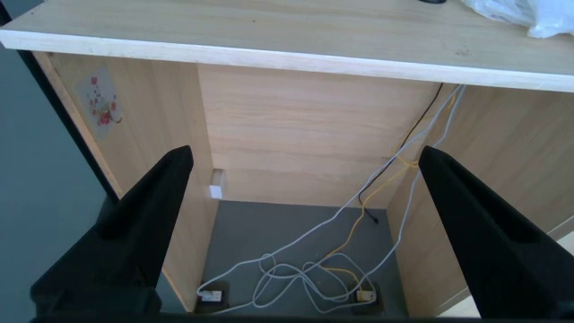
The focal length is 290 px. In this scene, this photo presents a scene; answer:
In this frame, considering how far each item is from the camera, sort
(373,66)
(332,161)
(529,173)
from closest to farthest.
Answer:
(373,66) → (529,173) → (332,161)

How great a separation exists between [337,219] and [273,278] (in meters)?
0.393

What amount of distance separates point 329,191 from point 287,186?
0.627 ft

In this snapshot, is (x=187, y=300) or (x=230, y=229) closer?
(x=187, y=300)

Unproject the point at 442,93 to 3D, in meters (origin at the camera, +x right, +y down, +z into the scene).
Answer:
(0.473, -0.245, 0.938)

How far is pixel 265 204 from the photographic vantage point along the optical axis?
1384 mm

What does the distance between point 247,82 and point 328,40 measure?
0.667m

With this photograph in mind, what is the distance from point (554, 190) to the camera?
615 mm

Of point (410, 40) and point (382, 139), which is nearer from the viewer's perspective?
point (410, 40)

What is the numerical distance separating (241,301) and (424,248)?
0.703m

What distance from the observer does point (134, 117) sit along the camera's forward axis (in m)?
0.532

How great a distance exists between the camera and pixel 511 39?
0.365 metres

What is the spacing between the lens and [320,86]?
93.1 centimetres

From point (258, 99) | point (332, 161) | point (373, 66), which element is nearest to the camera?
point (373, 66)

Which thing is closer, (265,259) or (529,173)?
(529,173)

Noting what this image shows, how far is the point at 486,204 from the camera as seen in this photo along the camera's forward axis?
10.2 centimetres

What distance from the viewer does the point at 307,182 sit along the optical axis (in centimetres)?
128.6

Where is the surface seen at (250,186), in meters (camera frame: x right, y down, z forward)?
(-0.181, 0.067, 1.303)

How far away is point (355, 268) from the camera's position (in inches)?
48.62

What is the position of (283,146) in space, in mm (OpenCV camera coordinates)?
(-31, -91, 1123)

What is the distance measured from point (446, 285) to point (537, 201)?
42.2 centimetres

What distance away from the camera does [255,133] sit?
1075 millimetres

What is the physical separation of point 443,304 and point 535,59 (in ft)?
2.815
